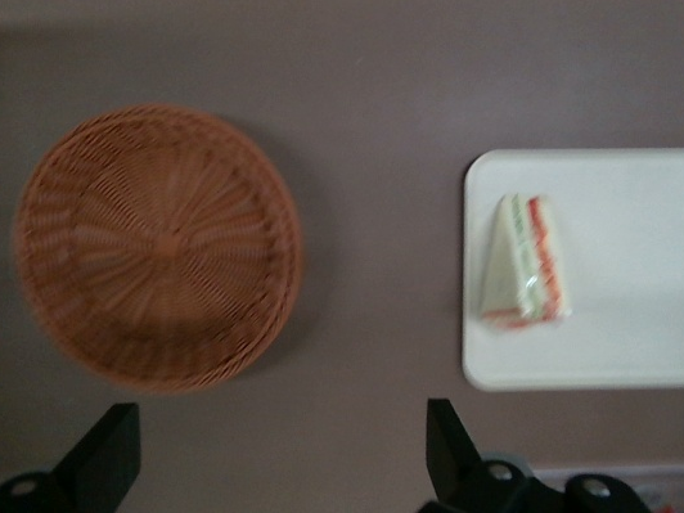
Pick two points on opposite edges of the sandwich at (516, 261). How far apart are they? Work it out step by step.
Real span ≈ 8.1 cm
Opposite edges: (484, 266), (557, 255)
Span in pixels = √((557 − 484)² + (266 − 255)²) = 74 px
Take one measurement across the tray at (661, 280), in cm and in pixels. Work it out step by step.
Real span ≈ 27.1 cm
Opposite edges: (611, 149), (613, 388)
Span in pixels = √((613 − 611)² + (388 − 149)²) = 239 px
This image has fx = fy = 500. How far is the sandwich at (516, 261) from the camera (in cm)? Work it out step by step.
Distance = focal length × real span ÷ span in pixels = 500 × 8.1 ÷ 74 = 54.7 cm
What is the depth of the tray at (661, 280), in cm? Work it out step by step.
Distance = focal length × real span ÷ span in pixels = 500 × 27.1 ÷ 239 = 56.7 cm
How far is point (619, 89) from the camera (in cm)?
54.1
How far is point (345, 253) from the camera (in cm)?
55.3
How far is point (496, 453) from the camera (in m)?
0.572
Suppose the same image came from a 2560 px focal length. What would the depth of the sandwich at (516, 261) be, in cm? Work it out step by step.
Distance = focal length × real span ÷ span in pixels = 2560 × 8.1 ÷ 74 = 280.2 cm
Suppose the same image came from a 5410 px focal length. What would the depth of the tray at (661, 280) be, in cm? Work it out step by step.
Distance = focal length × real span ÷ span in pixels = 5410 × 27.1 ÷ 239 = 613.4 cm
